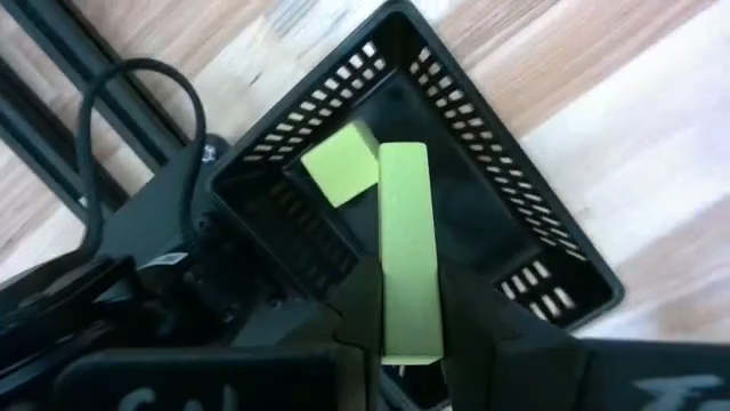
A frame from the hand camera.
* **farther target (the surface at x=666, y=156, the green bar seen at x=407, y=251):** The surface at x=666, y=156
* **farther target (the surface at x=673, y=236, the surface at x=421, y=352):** The surface at x=673, y=236
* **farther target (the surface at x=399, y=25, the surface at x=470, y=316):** The surface at x=399, y=25
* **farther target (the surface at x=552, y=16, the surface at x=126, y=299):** The surface at x=552, y=16
